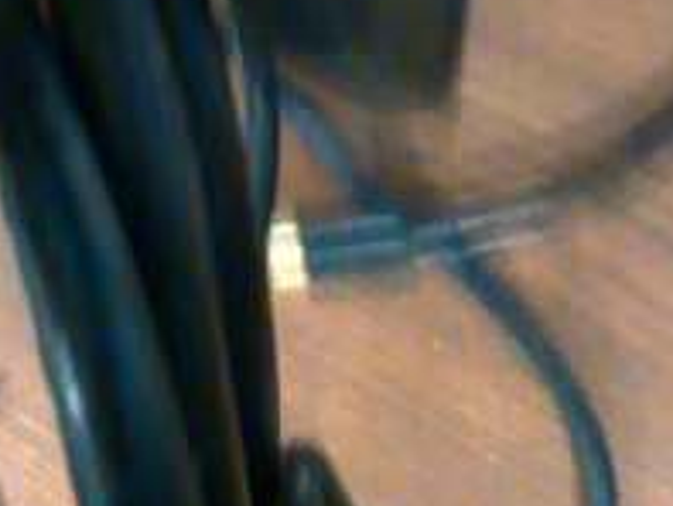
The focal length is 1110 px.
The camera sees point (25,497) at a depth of 222 mm.
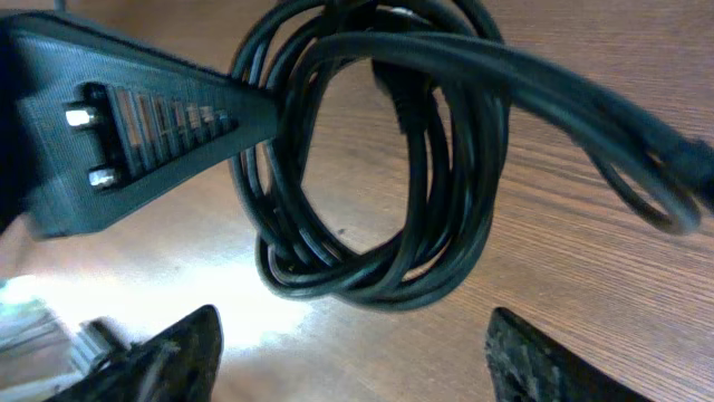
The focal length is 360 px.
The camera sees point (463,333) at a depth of 248 mm.
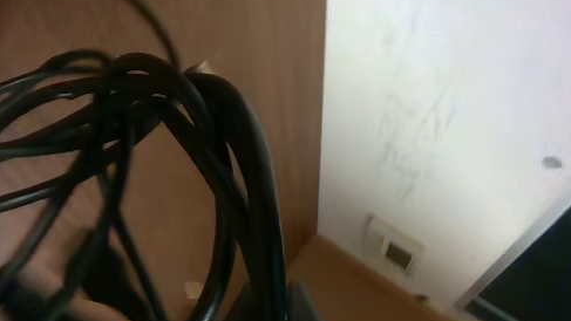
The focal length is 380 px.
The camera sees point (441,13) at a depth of 424 mm.
